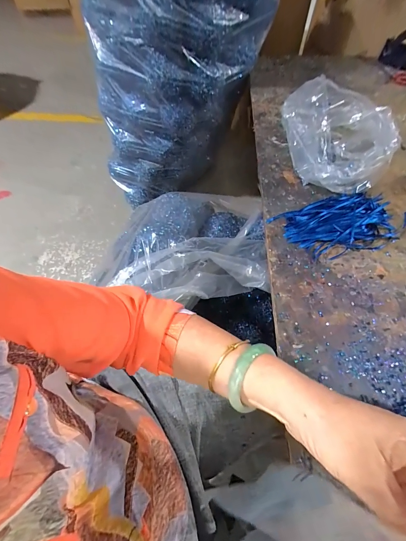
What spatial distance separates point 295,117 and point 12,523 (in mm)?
683

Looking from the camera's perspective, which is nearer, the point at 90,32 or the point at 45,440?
the point at 45,440

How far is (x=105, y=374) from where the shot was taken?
43.0 cm

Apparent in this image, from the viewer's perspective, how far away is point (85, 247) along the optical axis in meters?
1.324

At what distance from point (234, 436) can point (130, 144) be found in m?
1.129

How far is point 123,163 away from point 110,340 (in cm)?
115.9

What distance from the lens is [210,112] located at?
1034 millimetres

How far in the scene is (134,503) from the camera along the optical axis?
0.265m

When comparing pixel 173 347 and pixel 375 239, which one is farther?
pixel 375 239

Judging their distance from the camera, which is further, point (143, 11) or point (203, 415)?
point (143, 11)

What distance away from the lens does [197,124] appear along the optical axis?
105.6 cm

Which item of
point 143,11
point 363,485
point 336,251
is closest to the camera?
point 363,485

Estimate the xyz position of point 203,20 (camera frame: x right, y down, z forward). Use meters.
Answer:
(0.001, -0.673, 0.714)

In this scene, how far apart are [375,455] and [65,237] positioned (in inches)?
56.97

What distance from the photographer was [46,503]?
170mm

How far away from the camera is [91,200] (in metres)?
1.477

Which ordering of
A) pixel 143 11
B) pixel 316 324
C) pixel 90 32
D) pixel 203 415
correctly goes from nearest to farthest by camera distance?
pixel 203 415 → pixel 316 324 → pixel 143 11 → pixel 90 32

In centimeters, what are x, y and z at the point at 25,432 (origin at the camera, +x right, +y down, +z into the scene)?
(-11.8, 10.8, 17.4)

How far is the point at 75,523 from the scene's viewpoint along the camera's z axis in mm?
183

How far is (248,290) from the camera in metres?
0.697

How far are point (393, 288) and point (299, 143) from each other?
0.359 metres

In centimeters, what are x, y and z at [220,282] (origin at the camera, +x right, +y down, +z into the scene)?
(4.2, 3.0, 62.8)

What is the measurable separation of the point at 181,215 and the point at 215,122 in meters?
0.618
